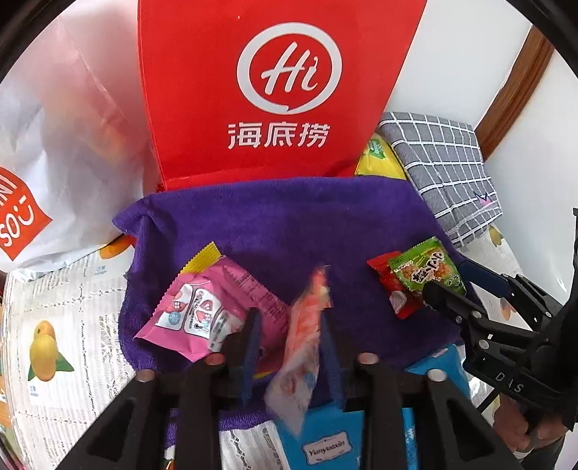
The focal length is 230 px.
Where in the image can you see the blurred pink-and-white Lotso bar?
(306,333)

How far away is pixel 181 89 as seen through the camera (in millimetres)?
135

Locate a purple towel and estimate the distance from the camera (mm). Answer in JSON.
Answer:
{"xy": [294, 223], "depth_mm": 252}

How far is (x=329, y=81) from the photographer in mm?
165

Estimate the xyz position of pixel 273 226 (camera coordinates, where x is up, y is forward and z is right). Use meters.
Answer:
(0.009, 0.244, -0.016)

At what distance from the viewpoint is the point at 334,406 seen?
0.108 m

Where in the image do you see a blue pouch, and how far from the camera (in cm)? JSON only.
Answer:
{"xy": [325, 440], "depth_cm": 9.1}

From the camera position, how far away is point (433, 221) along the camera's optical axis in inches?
10.35

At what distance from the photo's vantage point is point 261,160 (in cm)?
22.1

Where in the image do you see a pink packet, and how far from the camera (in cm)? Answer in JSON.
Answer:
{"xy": [207, 307], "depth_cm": 11.5}

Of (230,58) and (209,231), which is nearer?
(230,58)

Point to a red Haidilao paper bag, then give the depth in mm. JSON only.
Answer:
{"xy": [279, 86], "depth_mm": 160}

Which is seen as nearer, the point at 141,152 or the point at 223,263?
the point at 223,263

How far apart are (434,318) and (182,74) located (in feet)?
1.035

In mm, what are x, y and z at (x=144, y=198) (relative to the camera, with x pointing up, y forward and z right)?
(38, 192, -138)

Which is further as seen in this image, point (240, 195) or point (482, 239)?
point (482, 239)

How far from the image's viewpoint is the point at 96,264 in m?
0.181

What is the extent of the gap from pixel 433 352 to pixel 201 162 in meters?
0.257

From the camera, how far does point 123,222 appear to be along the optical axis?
0.178 metres

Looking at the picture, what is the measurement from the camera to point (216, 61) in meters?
0.127

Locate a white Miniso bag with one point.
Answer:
(39,170)

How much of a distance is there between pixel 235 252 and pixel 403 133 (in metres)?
0.299

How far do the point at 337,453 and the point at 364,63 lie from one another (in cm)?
28.2
